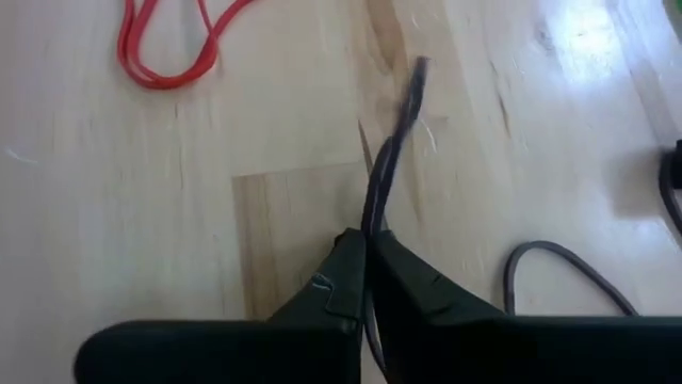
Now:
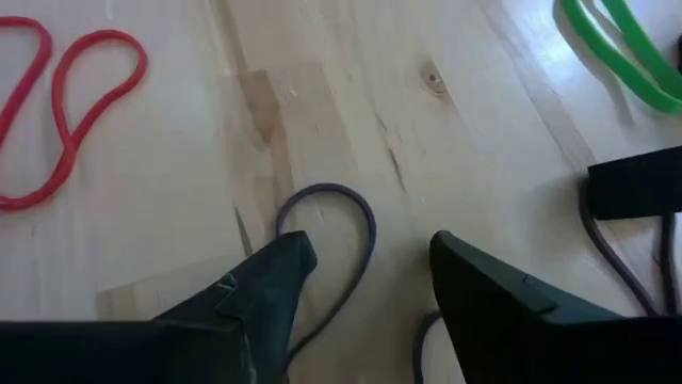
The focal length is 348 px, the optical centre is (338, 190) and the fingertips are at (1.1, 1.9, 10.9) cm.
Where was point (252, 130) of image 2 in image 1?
[377, 53]
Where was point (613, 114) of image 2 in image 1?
out of view
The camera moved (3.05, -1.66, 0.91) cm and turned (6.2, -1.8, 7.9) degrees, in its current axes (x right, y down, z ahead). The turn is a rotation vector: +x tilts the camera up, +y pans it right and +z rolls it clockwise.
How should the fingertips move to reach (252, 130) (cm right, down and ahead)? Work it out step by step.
In image 1: (377, 53)
Lens distortion: small
With the camera's turn undone = (377, 53) rotated by (-6.2, 1.8, -7.9) degrees = (370, 90)
Disparity in x = 370 - 252 = 118 px
Pixels from centre = 370 - 338 = 32 px
Depth = (focal length * move right - pixels from centre * move ahead) / disparity = (348 * 3.05 - 32 * 0.91) / 118 = (1061.4 - 29.12) / 118 = 1032.28 / 118 = 8.7 cm
Right of the camera = (x - centre x) * depth / focal length = (252 - 338) * 8.7 / 348 = -2.1 cm
Down from the camera = (y - centre y) * depth / focal length = (130 - 190) * 8.7 / 348 = -1.5 cm
Offset = (right, down, depth) - fingertips = (-2.1, -1.5, 8.7) - (1.1, 1.9, 10.9) = (-3.2, -3.4, -2.2) cm
Would the fingertips close on that exact spot? no
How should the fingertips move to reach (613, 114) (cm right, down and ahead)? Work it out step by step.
In image 1: out of view, so can't triangulate
Estimated depth ~ 10.7 cm
Right of the camera ~ 8.6 cm
Down from the camera ~ -2.4 cm
Offset = (right, down, depth) - fingertips = (8.6, -2.4, 10.7) - (1.1, 1.9, 10.9) = (7.5, -4.3, -0.2) cm
Would the fingertips close on that exact spot? no
